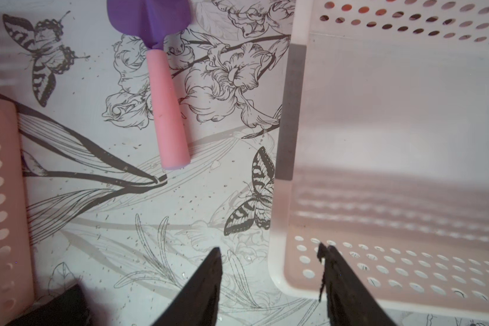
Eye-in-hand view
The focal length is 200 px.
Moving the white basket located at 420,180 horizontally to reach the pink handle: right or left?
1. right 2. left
2
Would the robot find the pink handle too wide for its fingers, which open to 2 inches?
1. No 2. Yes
1
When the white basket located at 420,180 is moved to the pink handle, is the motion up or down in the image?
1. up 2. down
1
